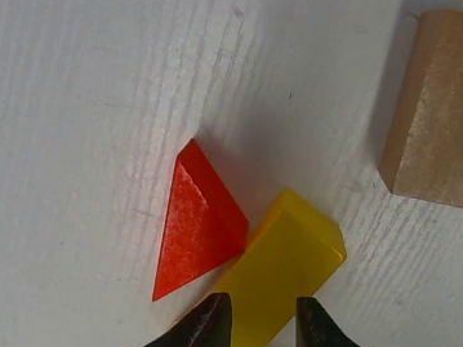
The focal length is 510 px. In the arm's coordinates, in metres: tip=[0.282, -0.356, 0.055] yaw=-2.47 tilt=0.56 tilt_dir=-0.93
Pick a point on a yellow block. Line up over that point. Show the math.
Yellow block: pixel (284, 255)
Where the gripper would land: (262, 300)
Gap right in the picture ≈ 0.006 m
Gap up in the picture ≈ 0.014 m
Picture right, in the arm's axes = (cos(yaw), sin(yaw)) = (cos(-2.47), sin(-2.47)) = (-0.783, -0.622)
Picture up, in the arm's axes = (-sin(yaw), cos(yaw)) = (0.622, -0.783)
Move = gap right · picture right + gap up · picture up = 0.006 · (-0.783, -0.622) + 0.014 · (0.622, -0.783) = (0.004, -0.015) m
Target = tip + move = (0.282, -0.356) + (0.004, -0.015) = (0.286, -0.371) m
Distance to move = √(0.004² + (-0.015)²) = 0.016 m
Lined up before the move (within 0.02 m)? 0.016 < 0.02, so yes
